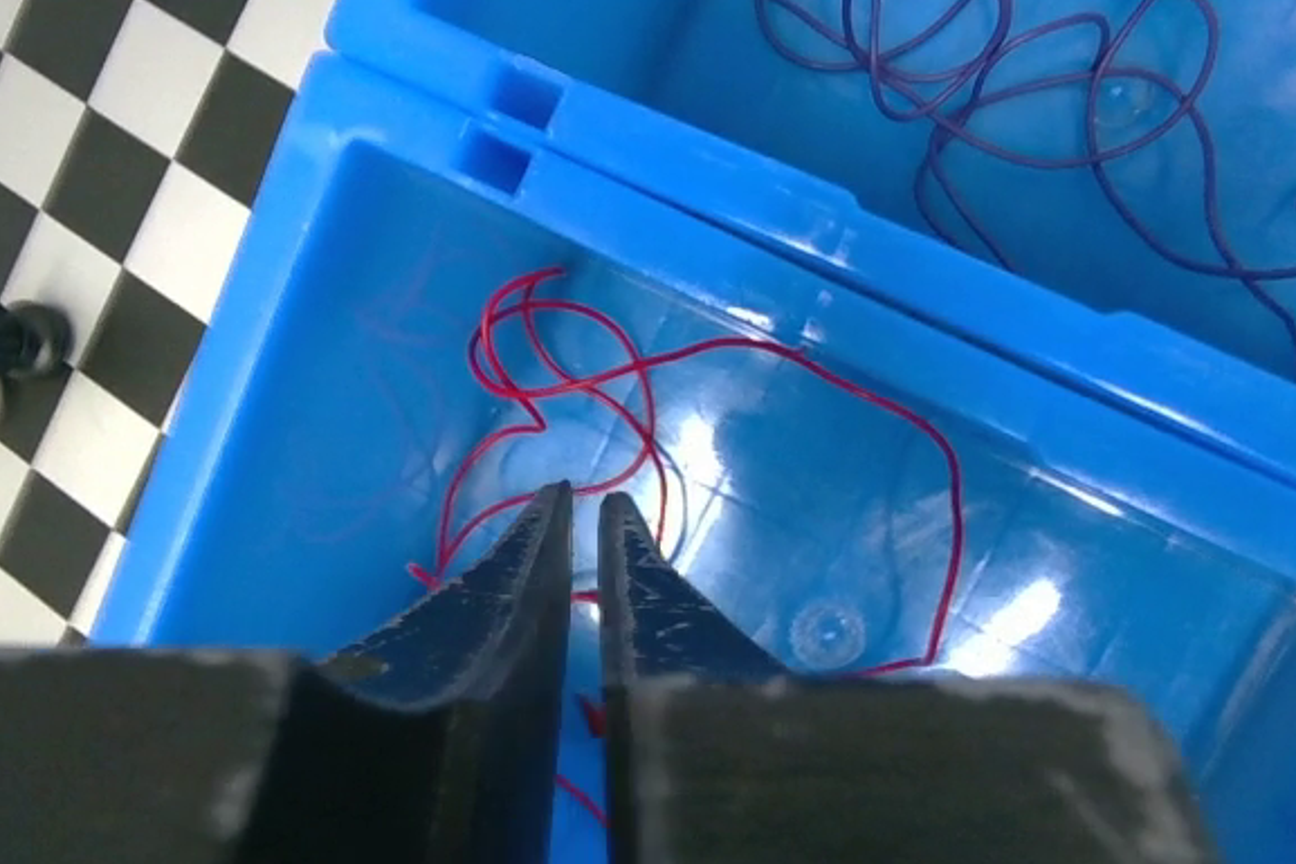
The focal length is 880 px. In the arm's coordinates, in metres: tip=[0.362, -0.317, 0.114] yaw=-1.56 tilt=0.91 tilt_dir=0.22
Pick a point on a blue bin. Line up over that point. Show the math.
Blue bin: pixel (1135, 559)
Where the gripper would land: (688, 471)
Offset right in the image ≈ 0.111 m
Offset up in the image ≈ -0.018 m
Image right, in the arm's axes = (cos(yaw), sin(yaw)) = (cos(-1.56), sin(-1.56)) = (0.011, -1.000)
Image up, in the arm's axes = (-sin(yaw), cos(yaw)) = (1.000, 0.011)
Move = offset right × image right + offset up × image up = 0.111 × (0.011, -1.000) + (-0.018) × (1.000, 0.011) = (-0.017, -0.111) m
New position = tip + move = (0.362, -0.317) + (-0.017, -0.111) = (0.345, -0.428) m
Distance to move = √((-0.017)² + (-0.111)²) = 0.112 m
Already lined up (within 0.02 m)? 0.112 ≥ 0.02, so no
